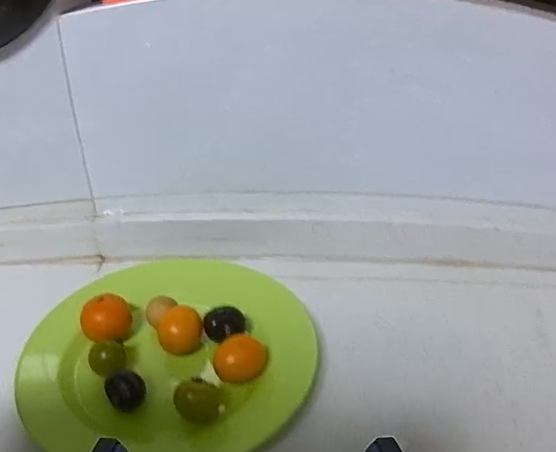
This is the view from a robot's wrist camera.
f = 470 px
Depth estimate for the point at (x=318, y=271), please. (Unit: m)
~0.426 meters
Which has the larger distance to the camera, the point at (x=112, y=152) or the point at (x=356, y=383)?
the point at (x=112, y=152)
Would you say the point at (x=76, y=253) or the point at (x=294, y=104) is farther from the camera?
the point at (x=76, y=253)
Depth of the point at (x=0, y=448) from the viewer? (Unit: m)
~0.250 meters
